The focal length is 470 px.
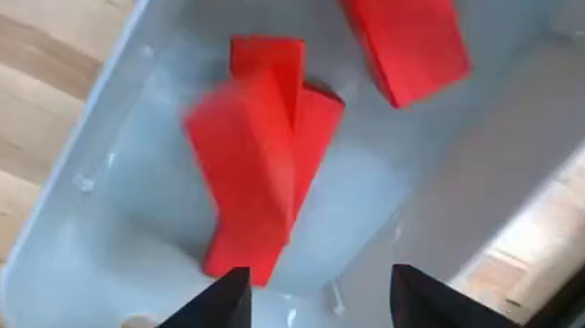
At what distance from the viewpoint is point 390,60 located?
0.531ft

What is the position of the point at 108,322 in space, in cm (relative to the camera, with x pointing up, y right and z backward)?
(-5.5, -6.4, -15.9)

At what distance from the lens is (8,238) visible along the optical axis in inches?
8.00

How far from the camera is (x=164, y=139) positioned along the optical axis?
0.194 m

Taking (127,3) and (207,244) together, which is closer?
(127,3)

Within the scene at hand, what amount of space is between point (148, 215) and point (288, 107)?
8.8cm

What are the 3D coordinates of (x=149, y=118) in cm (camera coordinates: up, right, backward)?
(1.8, -5.7, -19.0)

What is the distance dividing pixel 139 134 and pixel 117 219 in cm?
4.2

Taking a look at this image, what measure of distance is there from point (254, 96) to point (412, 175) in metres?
0.100

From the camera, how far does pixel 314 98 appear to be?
177mm

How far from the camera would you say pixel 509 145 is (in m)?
0.185

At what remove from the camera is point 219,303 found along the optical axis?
0.083 meters

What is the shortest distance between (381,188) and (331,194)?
0.023 meters

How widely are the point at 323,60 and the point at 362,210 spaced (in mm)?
73

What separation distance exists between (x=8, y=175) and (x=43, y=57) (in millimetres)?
53

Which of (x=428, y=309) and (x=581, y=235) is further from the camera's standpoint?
(x=581, y=235)

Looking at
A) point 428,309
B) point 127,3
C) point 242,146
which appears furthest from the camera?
point 127,3

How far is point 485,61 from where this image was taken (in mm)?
197

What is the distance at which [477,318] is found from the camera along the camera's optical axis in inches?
3.00

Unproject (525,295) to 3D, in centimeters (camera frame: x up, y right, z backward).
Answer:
(-7.2, 12.9, -25.7)

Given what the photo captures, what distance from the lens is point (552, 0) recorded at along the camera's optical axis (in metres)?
0.189

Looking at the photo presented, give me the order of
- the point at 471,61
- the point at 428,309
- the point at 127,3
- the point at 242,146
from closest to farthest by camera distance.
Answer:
the point at 428,309 → the point at 242,146 → the point at 127,3 → the point at 471,61

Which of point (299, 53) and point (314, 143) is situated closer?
point (299, 53)
